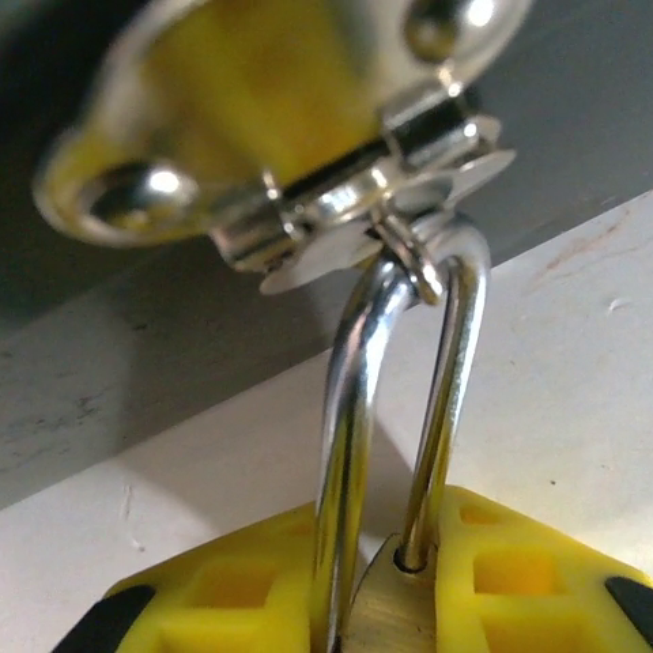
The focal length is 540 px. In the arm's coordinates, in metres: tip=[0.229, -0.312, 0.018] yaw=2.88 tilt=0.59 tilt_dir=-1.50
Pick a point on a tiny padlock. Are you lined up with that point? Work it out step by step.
Tiny padlock: pixel (392, 618)
Spot straight below the gripper: (383, 517)
Gap right in the image ≈ 0.005 m
Gap up in the image ≈ -0.009 m
Image right, in the arm's axes = (cos(yaw), sin(yaw)) = (cos(2.88), sin(2.88)) = (-0.966, 0.259)
Image up, in the arm's axes = (-sin(yaw), cos(yaw)) = (-0.259, -0.966)
Move = gap right * image right + gap up * image up = 0.005 * (-0.966, 0.259) + (-0.009) * (-0.259, -0.966) = (-0.002, 0.010) m
Target = tip + move = (0.229, -0.312) + (-0.002, 0.010) = (0.227, -0.302) m
Length of the move = sqrt((-0.002)^2 + 0.010^2) = 0.010 m
Lined up (within 0.02 m)? 0.010 < 0.02, so yes
